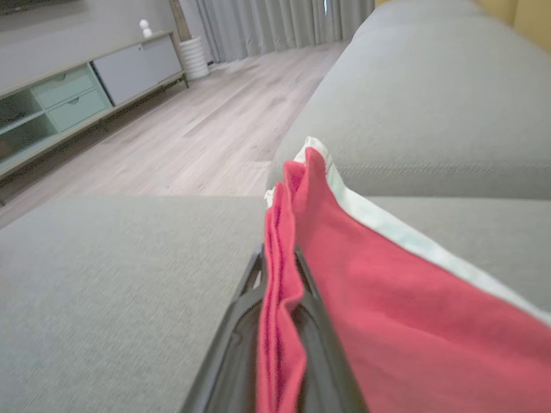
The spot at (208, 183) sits 1.227 meters from the camera.
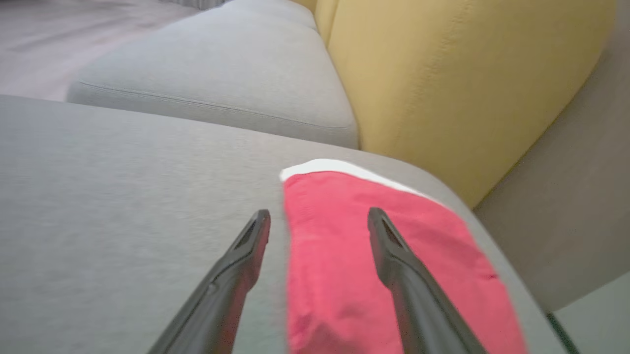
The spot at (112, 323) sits 0.121 meters from the camera.
